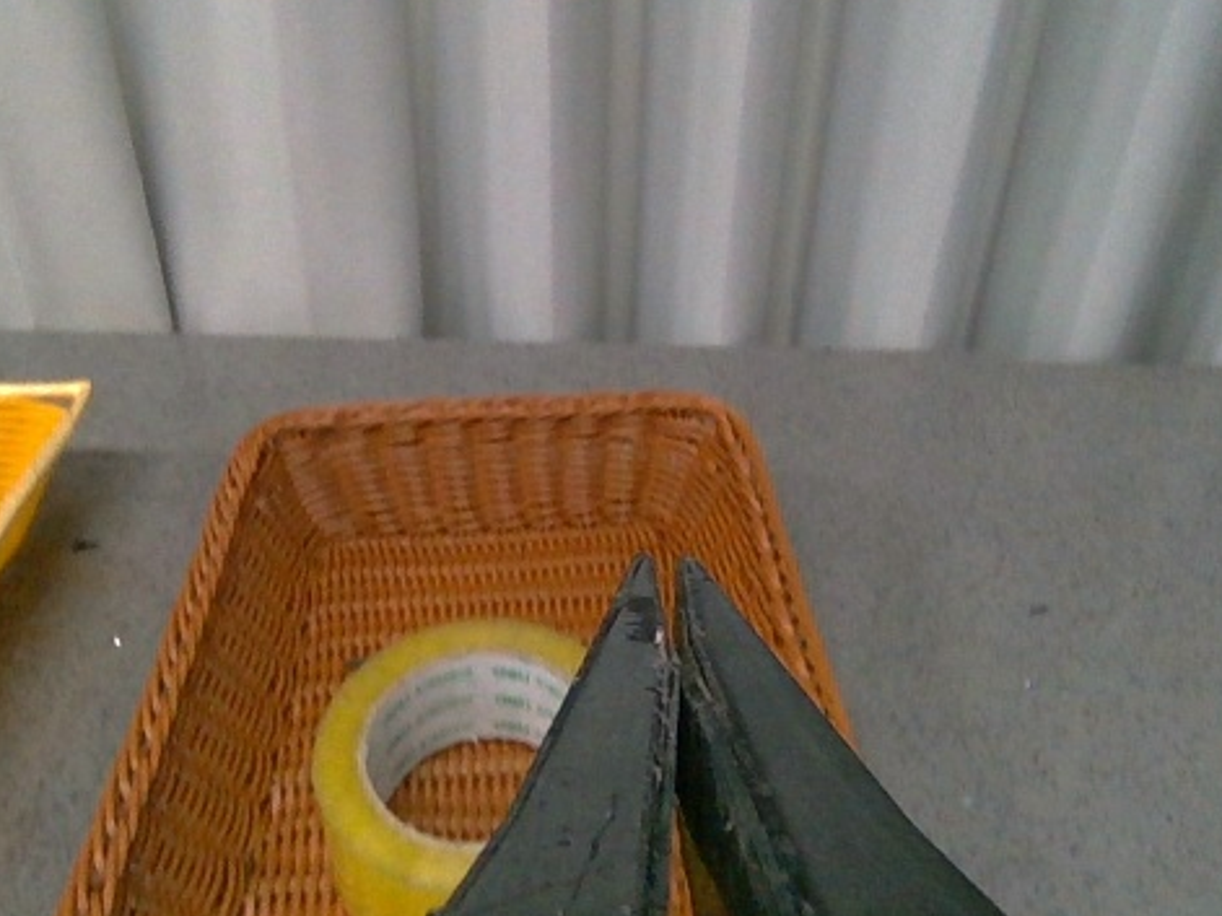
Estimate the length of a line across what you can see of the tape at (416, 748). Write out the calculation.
Real size ~ 10.3 cm
Opposite edges: (339, 890), (493, 622)
Size in pixels = sqrt((493 - 339)**2 + (890 - 622)**2) = 309 px
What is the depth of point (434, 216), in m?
0.682
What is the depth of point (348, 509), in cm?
50.9
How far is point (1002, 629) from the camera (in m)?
0.474
